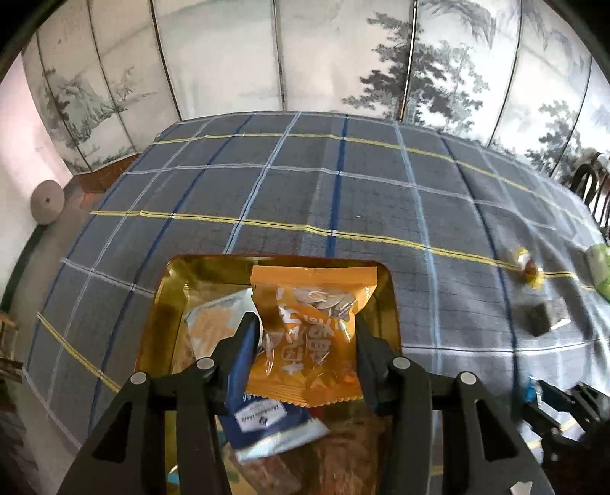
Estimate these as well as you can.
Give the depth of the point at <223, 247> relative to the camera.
That's 0.236 m.

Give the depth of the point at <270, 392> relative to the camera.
That's 0.092 m.

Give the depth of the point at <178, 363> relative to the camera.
That's 0.151 m.

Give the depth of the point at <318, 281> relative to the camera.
That's 0.107 m.

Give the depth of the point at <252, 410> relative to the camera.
That's 0.116 m.

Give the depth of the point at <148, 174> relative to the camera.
That's 0.340 m.

